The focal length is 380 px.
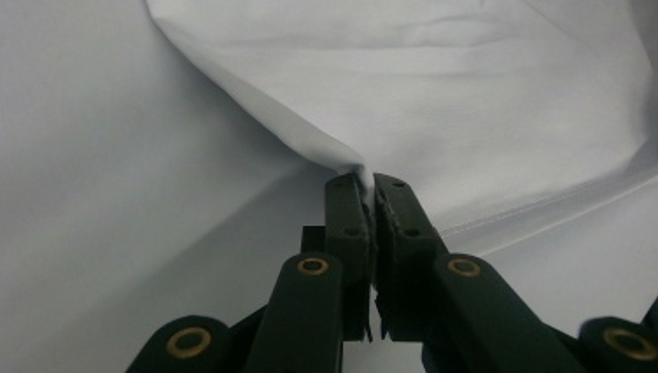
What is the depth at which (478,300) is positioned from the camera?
6.2 cm

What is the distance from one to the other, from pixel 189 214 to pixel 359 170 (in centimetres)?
6.0

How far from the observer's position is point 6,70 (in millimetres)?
122

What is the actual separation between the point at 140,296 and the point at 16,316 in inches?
1.26

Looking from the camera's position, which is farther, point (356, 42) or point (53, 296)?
point (356, 42)

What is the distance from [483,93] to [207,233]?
14.2 cm

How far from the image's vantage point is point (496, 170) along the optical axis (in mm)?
181

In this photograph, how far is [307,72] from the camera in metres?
0.15

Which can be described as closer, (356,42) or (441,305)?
(441,305)

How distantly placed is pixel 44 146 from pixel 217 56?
0.06 metres

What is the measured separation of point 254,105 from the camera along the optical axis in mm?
128

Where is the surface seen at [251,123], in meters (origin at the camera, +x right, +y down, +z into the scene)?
(-0.027, -0.022, 0.132)

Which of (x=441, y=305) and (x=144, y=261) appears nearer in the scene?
(x=441, y=305)

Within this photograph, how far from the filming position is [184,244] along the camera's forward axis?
0.13m

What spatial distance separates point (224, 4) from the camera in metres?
0.15

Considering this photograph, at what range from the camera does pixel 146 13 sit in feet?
0.45

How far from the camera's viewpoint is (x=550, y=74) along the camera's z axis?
198mm

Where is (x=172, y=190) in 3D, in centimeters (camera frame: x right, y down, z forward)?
(-5.3, 0.1, 12.9)

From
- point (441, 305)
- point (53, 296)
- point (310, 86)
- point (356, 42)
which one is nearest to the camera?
point (441, 305)

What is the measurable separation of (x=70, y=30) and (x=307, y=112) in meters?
0.09

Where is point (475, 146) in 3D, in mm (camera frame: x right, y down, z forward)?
(68, -19, 177)

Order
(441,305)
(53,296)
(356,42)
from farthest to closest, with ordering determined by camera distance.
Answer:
(356,42), (53,296), (441,305)

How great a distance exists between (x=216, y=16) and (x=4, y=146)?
8.3 cm
